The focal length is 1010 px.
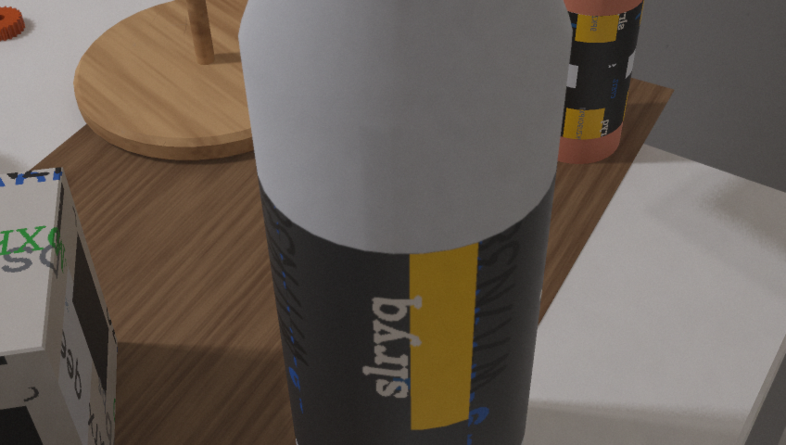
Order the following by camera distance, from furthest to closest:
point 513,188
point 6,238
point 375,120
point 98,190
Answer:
point 98,190 > point 6,238 > point 513,188 > point 375,120

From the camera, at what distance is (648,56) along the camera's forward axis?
32.21 inches

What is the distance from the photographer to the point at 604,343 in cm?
40.3

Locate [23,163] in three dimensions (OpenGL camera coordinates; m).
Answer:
(-0.179, 0.029, -0.491)

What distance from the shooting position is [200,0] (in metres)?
0.500

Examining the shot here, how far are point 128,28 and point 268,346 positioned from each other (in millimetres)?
234

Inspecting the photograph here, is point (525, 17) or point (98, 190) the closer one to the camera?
point (525, 17)

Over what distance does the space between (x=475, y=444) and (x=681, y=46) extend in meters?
0.583

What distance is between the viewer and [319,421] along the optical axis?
0.289 meters

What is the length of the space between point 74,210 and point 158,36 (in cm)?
21.3

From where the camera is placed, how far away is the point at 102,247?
44.7cm

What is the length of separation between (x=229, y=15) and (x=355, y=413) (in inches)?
13.34

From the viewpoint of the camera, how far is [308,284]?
0.249m

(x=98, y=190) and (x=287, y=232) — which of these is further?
(x=98, y=190)

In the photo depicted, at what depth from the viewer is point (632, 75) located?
0.838m

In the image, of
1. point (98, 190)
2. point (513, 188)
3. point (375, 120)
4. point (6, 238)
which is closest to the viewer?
point (375, 120)

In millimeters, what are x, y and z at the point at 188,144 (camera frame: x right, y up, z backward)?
(-97, 37, -480)

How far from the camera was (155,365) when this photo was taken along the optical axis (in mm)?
398

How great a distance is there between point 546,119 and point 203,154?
0.290m

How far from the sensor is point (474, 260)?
0.769 ft

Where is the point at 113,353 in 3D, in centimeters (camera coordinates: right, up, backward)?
(-10.9, -5.1, -39.4)

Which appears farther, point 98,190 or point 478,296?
point 98,190
